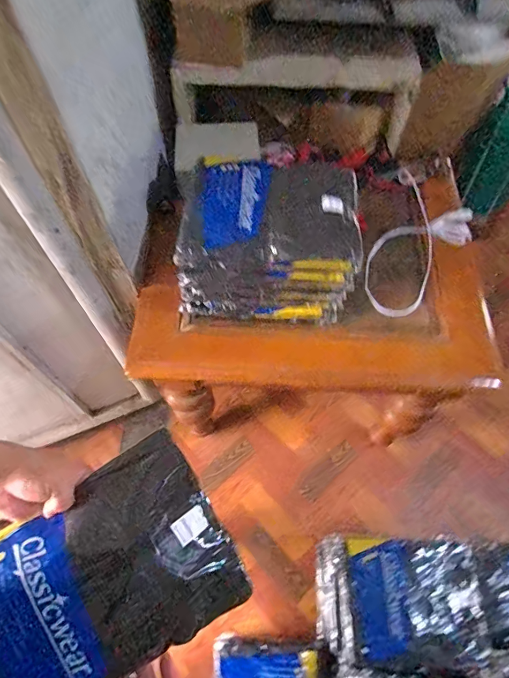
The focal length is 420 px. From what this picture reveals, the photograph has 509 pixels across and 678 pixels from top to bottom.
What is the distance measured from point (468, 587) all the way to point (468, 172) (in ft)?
4.88

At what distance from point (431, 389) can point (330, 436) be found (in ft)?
1.66

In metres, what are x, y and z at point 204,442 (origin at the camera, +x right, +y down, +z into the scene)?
(-0.153, 0.320, 1.301)

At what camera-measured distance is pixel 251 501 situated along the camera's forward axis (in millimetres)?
1229

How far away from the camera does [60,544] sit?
1.393 ft

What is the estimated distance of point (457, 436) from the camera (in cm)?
126.9

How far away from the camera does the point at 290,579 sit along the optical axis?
3.719ft

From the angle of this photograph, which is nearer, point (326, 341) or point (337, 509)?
point (326, 341)

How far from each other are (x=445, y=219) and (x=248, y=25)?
0.56 m

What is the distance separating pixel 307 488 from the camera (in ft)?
4.01

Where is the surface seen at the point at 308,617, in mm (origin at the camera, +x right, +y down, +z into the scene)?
(140, 723, 1091)

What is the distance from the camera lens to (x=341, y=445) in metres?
1.25

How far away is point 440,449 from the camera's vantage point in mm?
1280

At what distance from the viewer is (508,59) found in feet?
4.78

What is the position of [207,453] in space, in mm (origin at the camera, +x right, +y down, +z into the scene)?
(-144, 351, 1293)

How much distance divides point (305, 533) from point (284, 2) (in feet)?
4.03

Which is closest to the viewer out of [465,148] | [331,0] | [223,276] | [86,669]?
[86,669]

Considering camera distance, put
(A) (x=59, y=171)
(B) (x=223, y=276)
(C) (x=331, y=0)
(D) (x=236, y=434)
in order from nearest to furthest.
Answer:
(A) (x=59, y=171) → (B) (x=223, y=276) → (C) (x=331, y=0) → (D) (x=236, y=434)

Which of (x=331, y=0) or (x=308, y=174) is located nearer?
(x=308, y=174)

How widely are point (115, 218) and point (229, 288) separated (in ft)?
0.70

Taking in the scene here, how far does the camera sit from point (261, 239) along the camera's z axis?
64.8 centimetres

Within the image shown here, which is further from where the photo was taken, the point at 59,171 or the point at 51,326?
the point at 51,326

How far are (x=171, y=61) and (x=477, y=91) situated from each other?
118.0 centimetres
